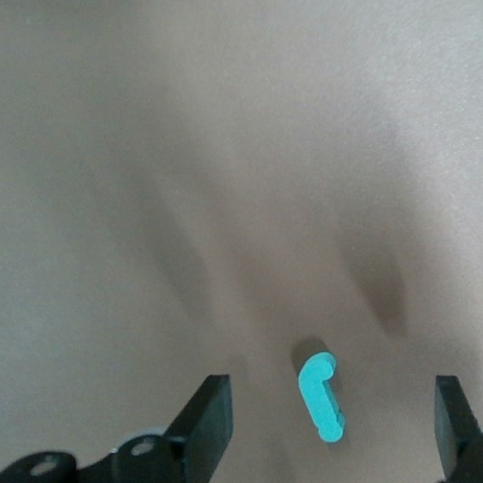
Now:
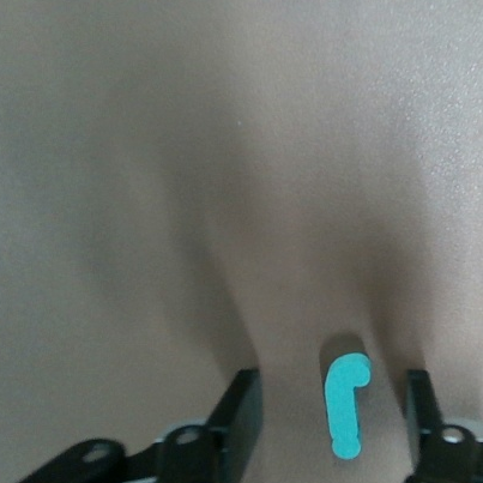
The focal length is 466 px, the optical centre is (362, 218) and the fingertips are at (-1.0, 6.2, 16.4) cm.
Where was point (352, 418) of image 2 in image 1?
[331, 407]
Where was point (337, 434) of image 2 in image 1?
[320, 423]
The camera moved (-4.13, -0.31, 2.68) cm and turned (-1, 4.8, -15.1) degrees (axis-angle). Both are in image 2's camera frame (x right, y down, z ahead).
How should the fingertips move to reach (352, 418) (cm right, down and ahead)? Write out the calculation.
Match in image 1: (331, 407)
Lens distortion: small
Corrected for the turn = (331, 407) rotated by (1, -4.8, 15.1) degrees = (245, 380)
Parallax in x = 245 - 352 = -107 px
Pixels from centre = 245 - 362 = -117 px
Depth = (focal length * move right - pixels from centre * move ahead) / parallax = (466 * (-4.13) - (-117) * 2.68) / (-107) = (-1924.58 - (-313.56)) / (-107) = -1611.02 / (-107) = 15.1 cm
Right of the camera = (x - centre x) * depth / focal length = (352 - 362) * 15.1 / 466 = -0.3 cm
Down from the camera = (y - centre y) * depth / focal length = (418 - 218) * 15.1 / 466 = 6.5 cm
Offset = (right, down, depth) - fingertips = (-0.3, 6.5, 15.1) - (-1.0, 6.2, 16.4) = (0.7, 0.3, -1.3) cm
Would the fingertips close on that exact spot? yes
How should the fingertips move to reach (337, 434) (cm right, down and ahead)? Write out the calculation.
Match in image 1: (320, 423)
Lens distortion: small
Corrected for the turn = (320, 423) rotated by (1, -4.8, 15.1) degrees = (229, 393)
Parallax in x = 229 - 337 = -108 px
Pixels from centre = 229 - 362 = -133 px
Depth = (focal length * move right - pixels from centre * move ahead) / parallax = (466 * (-4.13) - (-133) * 2.68) / (-108) = (-1924.58 - (-356.44)) / (-108) = -1568.14 / (-108) = 14.5 cm
Right of the camera = (x - centre x) * depth / focal length = (337 - 362) * 14.5 / 466 = -0.8 cm
Down from the camera = (y - centre y) * depth / focal length = (434 - 218) * 14.5 / 466 = 6.7 cm
Offset = (right, down, depth) - fingertips = (-0.8, 6.7, 14.5) - (-1.0, 6.2, 16.4) = (0.2, 0.5, -1.9) cm
Would the fingertips close on that exact spot? yes
